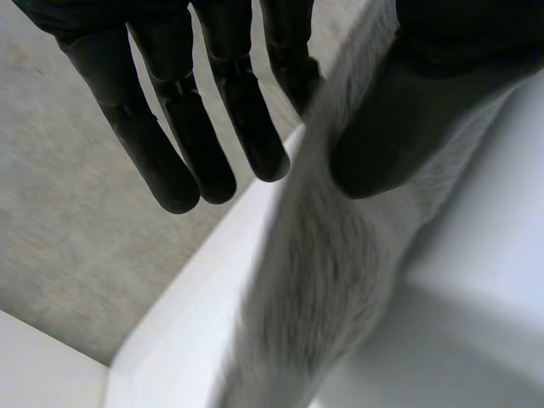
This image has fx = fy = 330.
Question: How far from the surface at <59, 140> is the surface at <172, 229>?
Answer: Approximately 0.228 m.

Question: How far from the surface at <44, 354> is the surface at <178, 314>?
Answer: Approximately 0.212 m.

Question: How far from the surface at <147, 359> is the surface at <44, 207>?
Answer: Approximately 0.292 m.

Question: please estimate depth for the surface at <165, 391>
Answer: I'd say 0.351 m.

